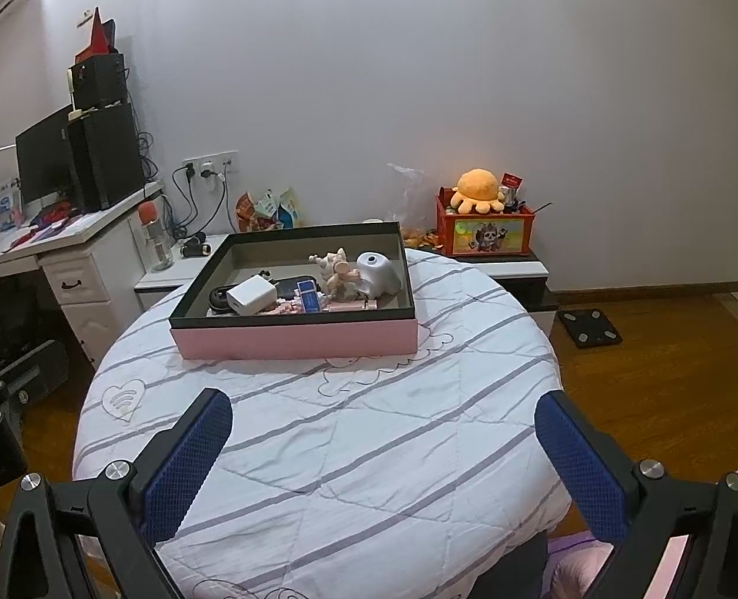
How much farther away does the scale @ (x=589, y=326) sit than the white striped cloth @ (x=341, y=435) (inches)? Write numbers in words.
Forty-four inches
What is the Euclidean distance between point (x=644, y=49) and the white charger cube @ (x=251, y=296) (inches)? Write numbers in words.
Sixty-nine inches
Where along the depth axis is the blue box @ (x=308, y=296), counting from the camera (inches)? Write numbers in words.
Sixteen inches
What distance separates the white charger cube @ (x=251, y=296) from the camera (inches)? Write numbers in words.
Sixteen inches
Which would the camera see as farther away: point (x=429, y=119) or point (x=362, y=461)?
Point (x=429, y=119)
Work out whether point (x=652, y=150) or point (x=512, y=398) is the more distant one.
Point (x=652, y=150)
